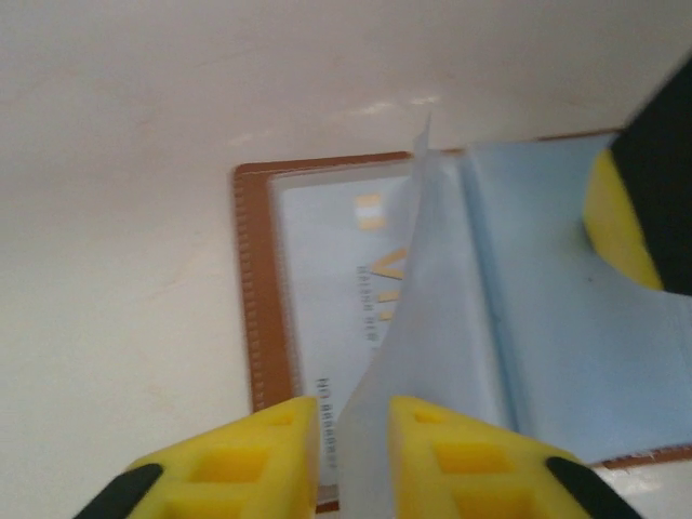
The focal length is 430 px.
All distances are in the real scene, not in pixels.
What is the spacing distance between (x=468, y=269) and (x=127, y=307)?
4.35 inches

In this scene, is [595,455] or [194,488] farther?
[595,455]

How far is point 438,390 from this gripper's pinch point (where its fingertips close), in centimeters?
4.2

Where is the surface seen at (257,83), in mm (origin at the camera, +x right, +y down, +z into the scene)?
(-31, -62, 150)

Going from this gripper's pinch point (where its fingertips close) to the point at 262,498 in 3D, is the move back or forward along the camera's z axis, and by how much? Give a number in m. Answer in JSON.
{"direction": "back", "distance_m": 0.039}

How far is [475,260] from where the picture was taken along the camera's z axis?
0.13 meters

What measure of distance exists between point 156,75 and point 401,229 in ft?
0.34

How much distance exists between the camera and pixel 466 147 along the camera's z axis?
0.462ft

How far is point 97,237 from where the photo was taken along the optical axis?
14.2cm

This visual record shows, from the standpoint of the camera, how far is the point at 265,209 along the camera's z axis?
142 mm

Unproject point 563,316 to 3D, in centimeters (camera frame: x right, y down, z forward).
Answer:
(6.5, 1.7, 12.6)

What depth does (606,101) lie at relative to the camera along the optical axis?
0.15 meters

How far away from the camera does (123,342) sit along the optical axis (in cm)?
13.7

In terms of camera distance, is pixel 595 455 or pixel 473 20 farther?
pixel 473 20

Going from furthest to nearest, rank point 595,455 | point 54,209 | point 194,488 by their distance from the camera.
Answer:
point 54,209
point 595,455
point 194,488

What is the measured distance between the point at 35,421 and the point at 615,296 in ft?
0.60

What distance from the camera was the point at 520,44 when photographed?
5.91 inches

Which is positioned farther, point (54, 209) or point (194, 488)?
point (54, 209)

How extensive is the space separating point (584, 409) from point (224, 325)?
4.41 inches

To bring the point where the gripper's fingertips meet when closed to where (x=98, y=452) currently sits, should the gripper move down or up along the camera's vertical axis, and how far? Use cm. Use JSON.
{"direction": "down", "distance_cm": 2.6}

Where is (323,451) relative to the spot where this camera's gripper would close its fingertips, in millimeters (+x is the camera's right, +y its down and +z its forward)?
(-8, 23, 34)

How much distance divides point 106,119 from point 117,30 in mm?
35

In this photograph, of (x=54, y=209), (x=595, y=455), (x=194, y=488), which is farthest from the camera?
(x=54, y=209)

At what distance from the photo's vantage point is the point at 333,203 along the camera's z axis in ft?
0.46

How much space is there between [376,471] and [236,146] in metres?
0.11

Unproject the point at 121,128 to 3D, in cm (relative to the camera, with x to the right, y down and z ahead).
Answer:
(-7.9, -4.6, 14.8)

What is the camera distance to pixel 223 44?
0.15 meters
